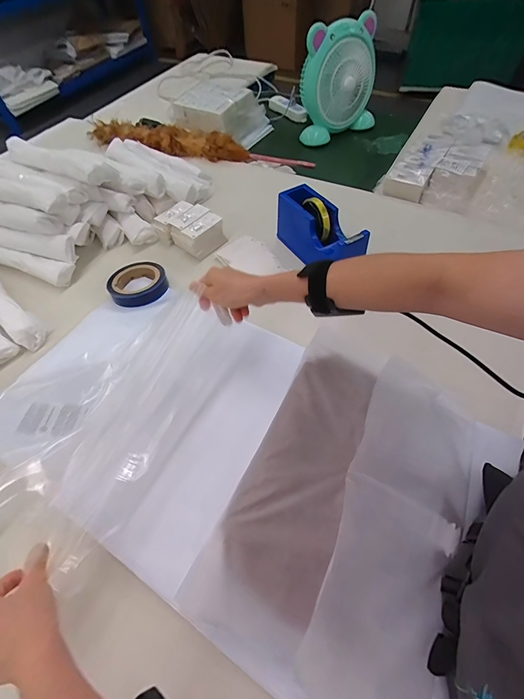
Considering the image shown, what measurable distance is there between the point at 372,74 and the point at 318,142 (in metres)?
0.218

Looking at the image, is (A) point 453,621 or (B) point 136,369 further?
(B) point 136,369

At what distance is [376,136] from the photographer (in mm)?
1028

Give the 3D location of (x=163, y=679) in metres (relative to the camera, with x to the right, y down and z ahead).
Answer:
(-0.100, 0.338, 0.340)

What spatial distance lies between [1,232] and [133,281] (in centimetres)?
29.6

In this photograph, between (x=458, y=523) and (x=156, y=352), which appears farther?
(x=156, y=352)

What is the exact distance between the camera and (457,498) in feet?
1.325

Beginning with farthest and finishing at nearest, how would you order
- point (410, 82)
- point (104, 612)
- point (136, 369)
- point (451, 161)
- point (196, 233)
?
point (410, 82) → point (451, 161) → point (196, 233) → point (136, 369) → point (104, 612)

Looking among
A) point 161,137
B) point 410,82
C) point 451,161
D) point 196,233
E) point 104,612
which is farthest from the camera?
point 410,82

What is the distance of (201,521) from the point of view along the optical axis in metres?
0.442

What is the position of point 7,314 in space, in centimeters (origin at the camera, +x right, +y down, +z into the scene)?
(-46.8, -6.4, 61.0)

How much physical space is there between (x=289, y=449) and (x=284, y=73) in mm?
2734

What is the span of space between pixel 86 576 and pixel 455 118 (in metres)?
1.282

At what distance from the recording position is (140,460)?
400mm

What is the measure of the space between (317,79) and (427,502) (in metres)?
1.074

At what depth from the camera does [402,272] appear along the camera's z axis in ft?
1.088

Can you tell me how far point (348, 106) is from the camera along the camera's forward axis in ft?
3.225

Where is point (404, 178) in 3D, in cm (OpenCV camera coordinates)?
(33.6, -40.1, 78.2)

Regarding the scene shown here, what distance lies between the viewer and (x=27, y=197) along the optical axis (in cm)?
61.9

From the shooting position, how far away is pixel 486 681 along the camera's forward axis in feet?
0.626

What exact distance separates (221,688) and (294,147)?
4.245 feet

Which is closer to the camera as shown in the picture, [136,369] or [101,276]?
[136,369]

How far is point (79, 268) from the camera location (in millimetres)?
725
